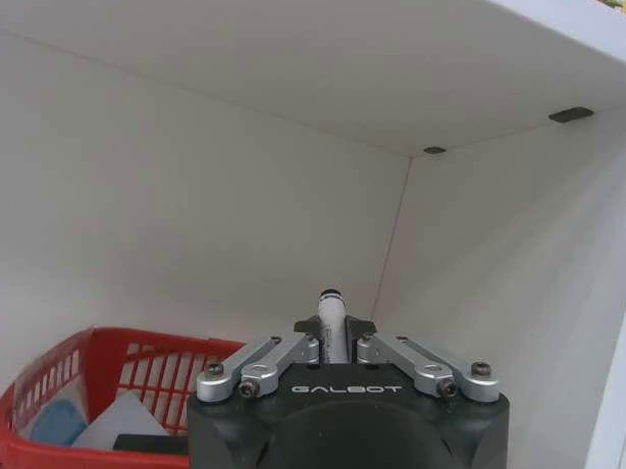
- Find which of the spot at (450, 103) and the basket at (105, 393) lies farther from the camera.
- The basket at (105, 393)
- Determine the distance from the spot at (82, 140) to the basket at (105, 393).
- 20.4 centimeters
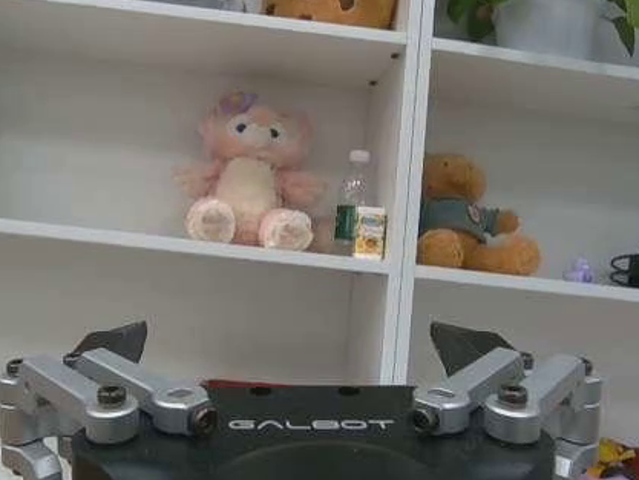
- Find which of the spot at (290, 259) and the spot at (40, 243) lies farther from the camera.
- The spot at (40, 243)
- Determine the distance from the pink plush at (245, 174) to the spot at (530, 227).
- 57.0 centimeters
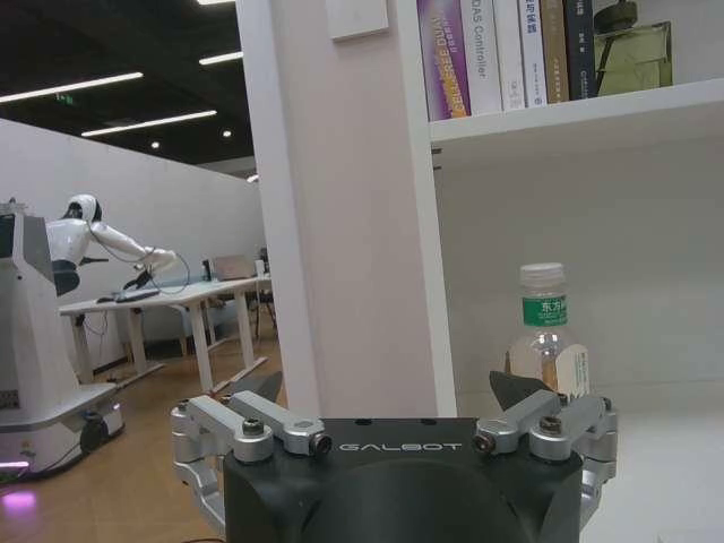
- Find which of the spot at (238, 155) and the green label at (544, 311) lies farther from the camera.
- The spot at (238, 155)
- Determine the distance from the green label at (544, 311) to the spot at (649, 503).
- 18.0 centimeters
